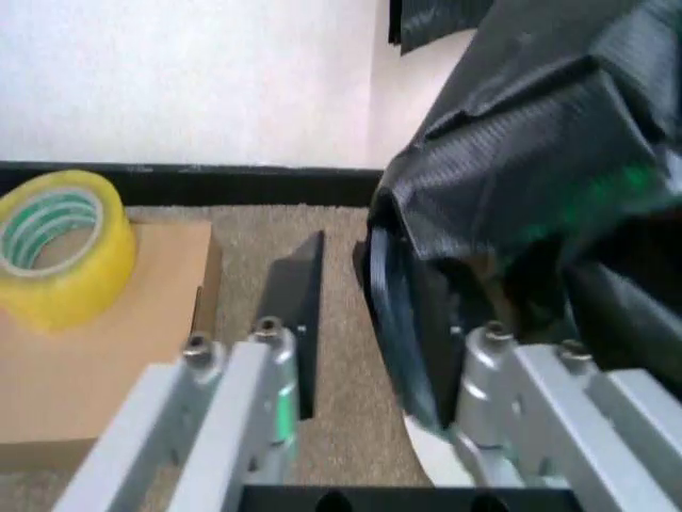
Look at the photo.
how far between the spot at (112, 191) and the spot at (346, 22)
Answer in cm.
Answer: 27.5
Between the spot at (353, 336) and the spot at (377, 77), how far is it in cm?
Answer: 23.2
In this picture, how far from the camera is the spot at (112, 191) in cm?
Answer: 34.2
Which object has the greater depth, the spot at (346, 22) or the spot at (344, 128)?
Answer: spot at (344, 128)
Depth of the spot at (377, 77) from the viewer in cm?
Answer: 40.2
